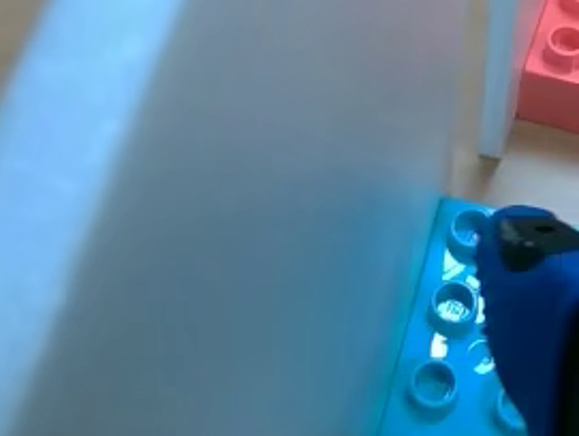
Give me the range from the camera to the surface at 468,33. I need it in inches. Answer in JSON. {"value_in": 9}
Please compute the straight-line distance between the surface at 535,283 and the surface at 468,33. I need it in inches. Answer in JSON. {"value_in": 5}
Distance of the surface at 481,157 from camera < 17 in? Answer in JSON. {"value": true}
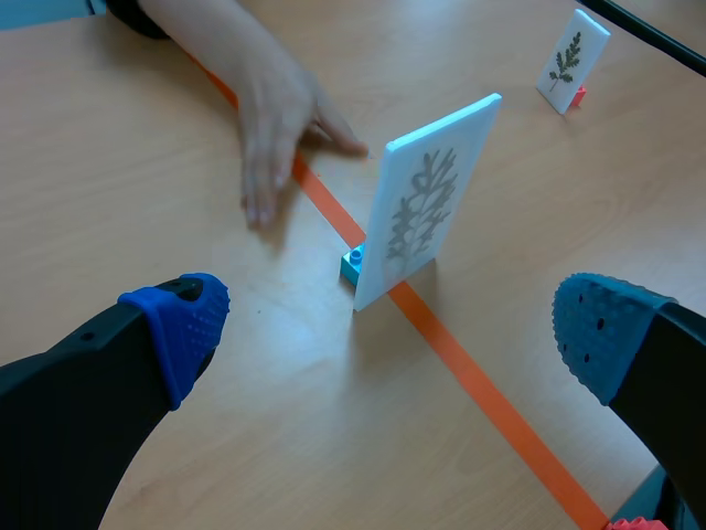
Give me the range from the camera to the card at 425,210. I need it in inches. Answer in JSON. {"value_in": 11}
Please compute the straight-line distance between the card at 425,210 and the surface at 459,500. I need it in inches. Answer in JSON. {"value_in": 7}
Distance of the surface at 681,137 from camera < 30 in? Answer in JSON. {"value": true}
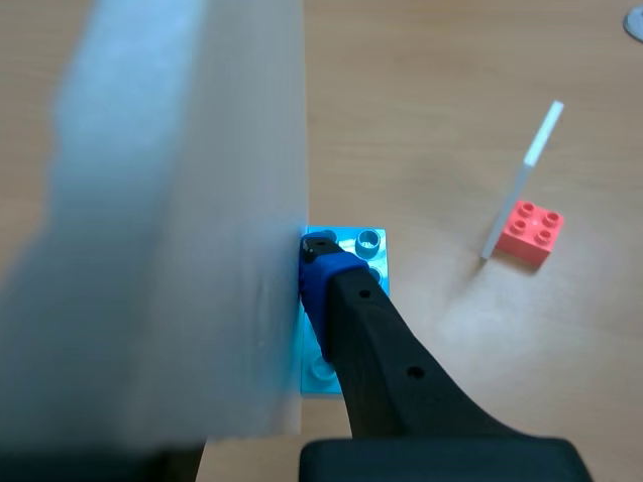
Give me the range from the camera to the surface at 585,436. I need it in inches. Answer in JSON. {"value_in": 8}
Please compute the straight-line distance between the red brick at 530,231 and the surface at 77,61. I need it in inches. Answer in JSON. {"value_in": 21}
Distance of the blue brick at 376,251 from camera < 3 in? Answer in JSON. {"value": false}
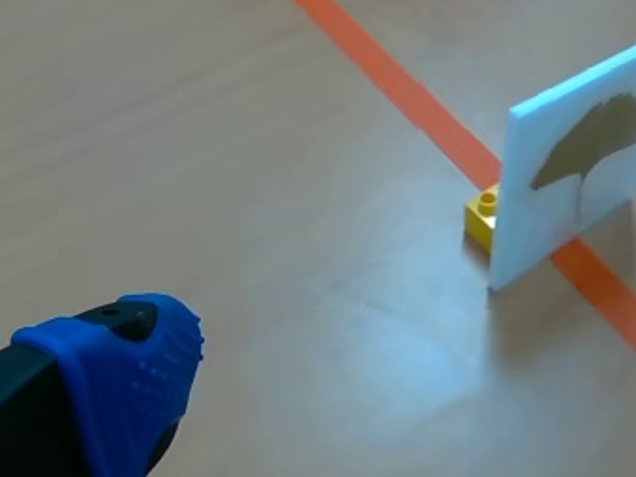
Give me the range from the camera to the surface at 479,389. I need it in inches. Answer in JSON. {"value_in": 12}
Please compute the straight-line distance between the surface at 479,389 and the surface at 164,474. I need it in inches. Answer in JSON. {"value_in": 5}
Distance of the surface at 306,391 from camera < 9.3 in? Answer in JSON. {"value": false}
